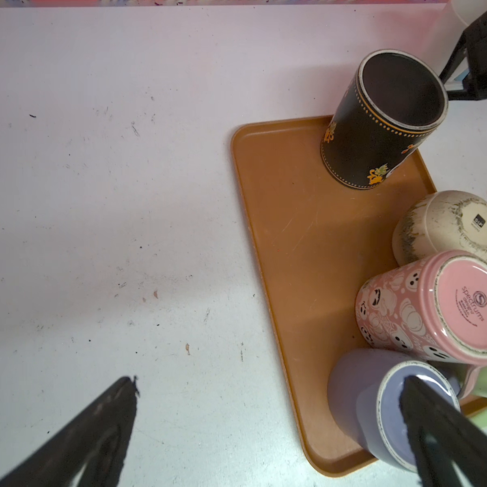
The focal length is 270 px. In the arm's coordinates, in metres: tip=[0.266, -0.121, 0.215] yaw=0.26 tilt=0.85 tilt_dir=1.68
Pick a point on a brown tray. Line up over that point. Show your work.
Brown tray: pixel (321, 227)
Going straight down, the gripper lands at: (232, 368)
Error right in the picture ≈ 0.104 m
Error up in the picture ≈ 0.151 m
Picture right, in the arm's axes = (cos(yaw), sin(yaw)) = (cos(0.26), sin(0.26)) = (0.966, 0.257)
Picture up, in the arm's axes = (-sin(yaw), cos(yaw)) = (-0.257, 0.966)
Move = error right × picture right + error up × picture up = 0.104 × (0.966, 0.257) + 0.151 × (-0.257, 0.966) = (0.062, 0.173) m
Goal = tip + move = (0.266, -0.121) + (0.062, 0.173) = (0.328, 0.052) m
Distance to move = √(0.062² + 0.173²) = 0.184 m
Lined up to begin with (within 0.02 m)? 0.184 ≥ 0.02, so no
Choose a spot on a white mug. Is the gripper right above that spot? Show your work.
White mug: pixel (451, 220)
Going straight down, the gripper lands at: (232, 368)
Error right in the picture ≈ 0.208 m
Error up in the picture ≈ 0.129 m
Picture right, in the arm's axes = (cos(yaw), sin(yaw)) = (cos(0.26), sin(0.26)) = (0.966, 0.257)
Picture up, in the arm's axes = (-sin(yaw), cos(yaw)) = (-0.257, 0.966)
Move = error right × picture right + error up × picture up = 0.208 × (0.966, 0.257) + 0.129 × (-0.257, 0.966) = (0.168, 0.178) m
Goal = tip + move = (0.266, -0.121) + (0.168, 0.178) = (0.434, 0.057) m
Distance to move = √(0.168² + 0.178²) = 0.245 m
Lined up (within 0.02 m)? 0.245 ≥ 0.02, so no
